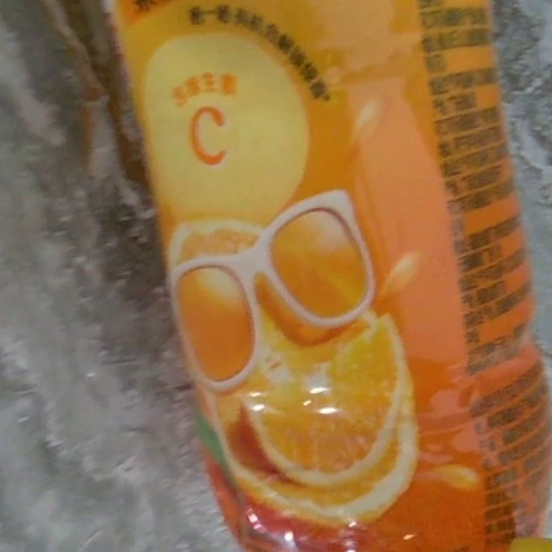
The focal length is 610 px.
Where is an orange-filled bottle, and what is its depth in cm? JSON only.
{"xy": [319, 111], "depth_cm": 7.1}
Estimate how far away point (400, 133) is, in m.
0.074
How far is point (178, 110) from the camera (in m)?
0.076
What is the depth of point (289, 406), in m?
0.081
